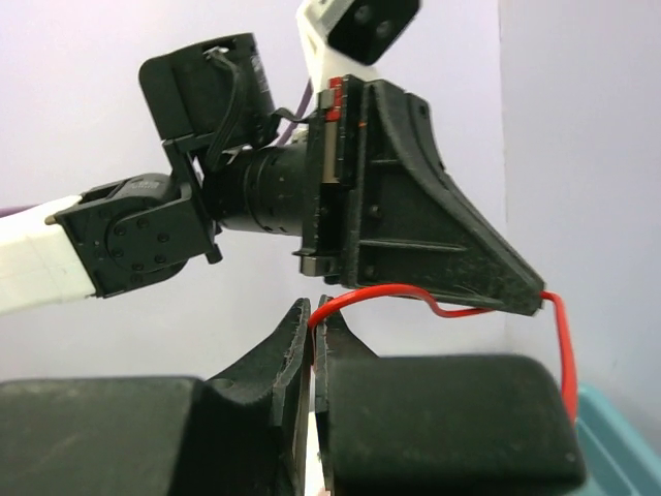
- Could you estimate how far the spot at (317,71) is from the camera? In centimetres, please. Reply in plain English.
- About 19.6 centimetres.
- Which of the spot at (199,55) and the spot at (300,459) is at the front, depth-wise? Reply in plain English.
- The spot at (300,459) is closest.
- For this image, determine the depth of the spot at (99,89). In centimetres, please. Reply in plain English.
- Around 46.5 centimetres.
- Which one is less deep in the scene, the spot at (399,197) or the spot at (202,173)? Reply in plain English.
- The closer one is the spot at (399,197).
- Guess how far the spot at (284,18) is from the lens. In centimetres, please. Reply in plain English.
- It's roughly 47.5 centimetres from the lens.
